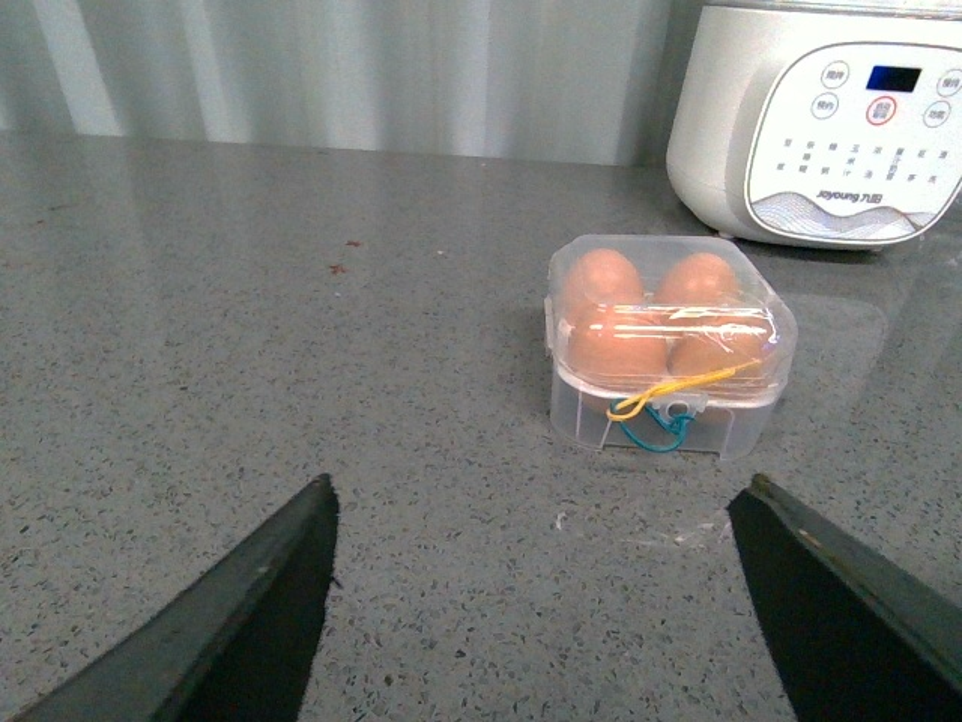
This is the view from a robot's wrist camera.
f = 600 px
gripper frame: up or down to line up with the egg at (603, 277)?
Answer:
down
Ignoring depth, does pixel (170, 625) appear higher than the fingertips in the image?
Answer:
no
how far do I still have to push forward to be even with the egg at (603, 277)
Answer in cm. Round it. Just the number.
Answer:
19
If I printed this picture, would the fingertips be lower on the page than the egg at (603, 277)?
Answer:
yes
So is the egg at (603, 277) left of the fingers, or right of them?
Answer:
right
